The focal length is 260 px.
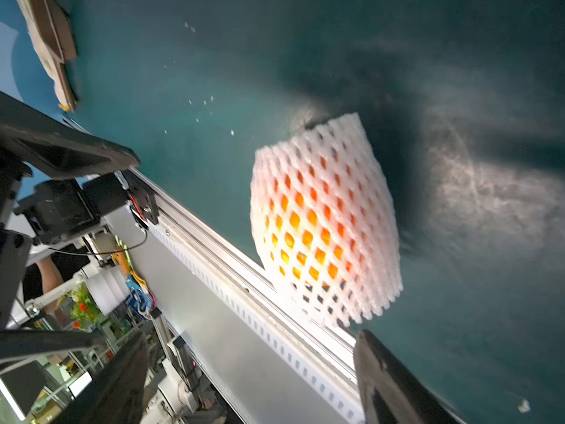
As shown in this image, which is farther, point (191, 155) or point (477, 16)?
point (191, 155)

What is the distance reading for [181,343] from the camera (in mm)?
735

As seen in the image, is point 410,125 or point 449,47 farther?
point 410,125

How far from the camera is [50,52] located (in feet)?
1.164

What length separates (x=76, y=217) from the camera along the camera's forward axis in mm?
375

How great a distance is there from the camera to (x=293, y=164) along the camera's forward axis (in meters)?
0.126

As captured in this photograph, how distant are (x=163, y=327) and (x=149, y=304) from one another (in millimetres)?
95

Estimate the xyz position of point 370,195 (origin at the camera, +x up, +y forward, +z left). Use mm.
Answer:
(8, 130, -40)

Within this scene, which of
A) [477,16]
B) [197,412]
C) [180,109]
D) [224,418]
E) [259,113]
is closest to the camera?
[477,16]

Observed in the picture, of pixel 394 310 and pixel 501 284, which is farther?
pixel 394 310

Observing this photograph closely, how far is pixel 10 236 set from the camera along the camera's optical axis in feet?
0.438

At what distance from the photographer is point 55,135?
0.132m

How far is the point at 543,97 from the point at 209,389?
98.6cm

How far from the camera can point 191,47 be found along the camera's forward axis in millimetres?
203

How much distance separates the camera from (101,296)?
79.8cm

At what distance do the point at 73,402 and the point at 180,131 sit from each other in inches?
9.84

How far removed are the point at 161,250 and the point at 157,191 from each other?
161 millimetres

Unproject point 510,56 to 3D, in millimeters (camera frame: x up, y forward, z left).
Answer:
(54, 109, -83)

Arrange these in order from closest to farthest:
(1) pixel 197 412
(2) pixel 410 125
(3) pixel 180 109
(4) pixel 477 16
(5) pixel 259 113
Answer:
(4) pixel 477 16 → (2) pixel 410 125 → (5) pixel 259 113 → (3) pixel 180 109 → (1) pixel 197 412

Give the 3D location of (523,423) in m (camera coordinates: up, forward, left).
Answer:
(-0.113, 0.179, -0.136)

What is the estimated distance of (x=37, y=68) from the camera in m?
0.500

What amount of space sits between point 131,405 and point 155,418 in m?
1.085

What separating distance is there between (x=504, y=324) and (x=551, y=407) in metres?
0.048
